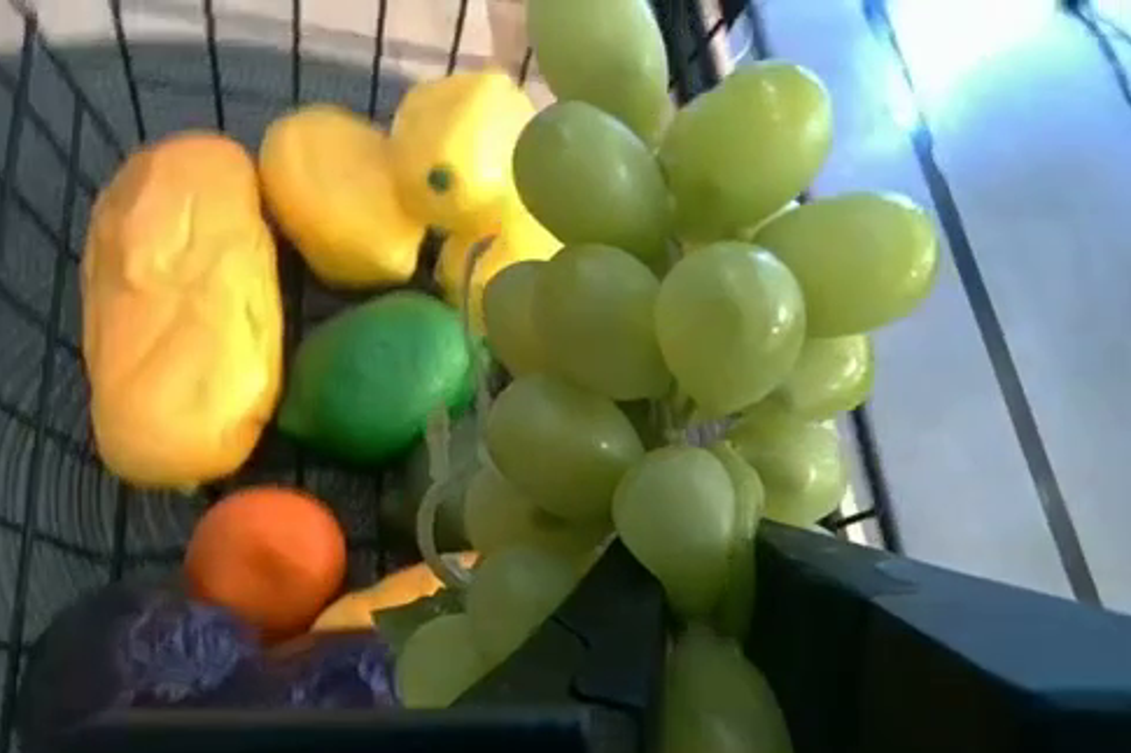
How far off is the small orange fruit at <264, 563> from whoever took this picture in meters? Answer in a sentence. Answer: It's 0.213 m away.
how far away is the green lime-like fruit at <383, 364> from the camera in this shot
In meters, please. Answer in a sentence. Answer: The depth is 0.236 m.
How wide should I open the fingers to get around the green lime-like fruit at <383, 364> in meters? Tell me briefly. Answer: Around 0.063 m across.
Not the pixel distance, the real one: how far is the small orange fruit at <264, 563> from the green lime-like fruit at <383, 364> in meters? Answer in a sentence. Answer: My estimate is 0.067 m.
